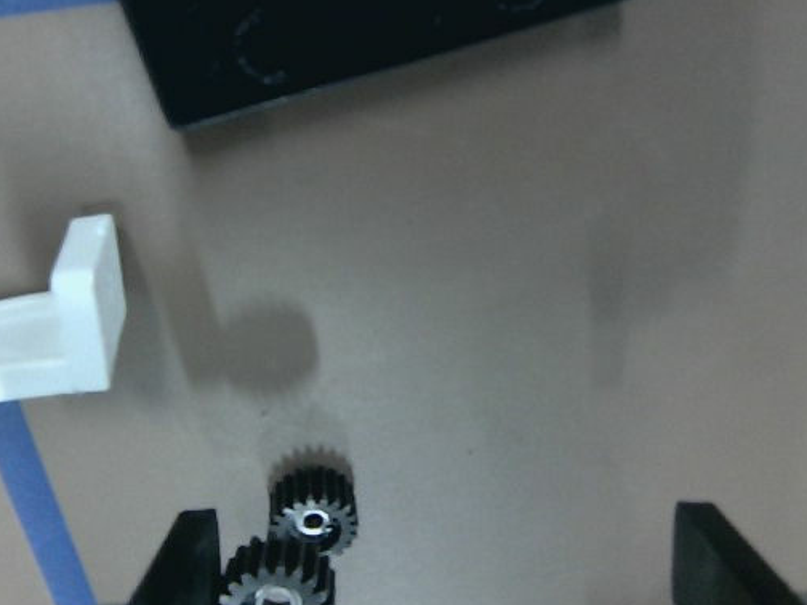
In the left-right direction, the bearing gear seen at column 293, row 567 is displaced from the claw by 1.3 inches to the left.
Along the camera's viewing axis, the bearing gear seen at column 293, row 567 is 6.5 inches out.
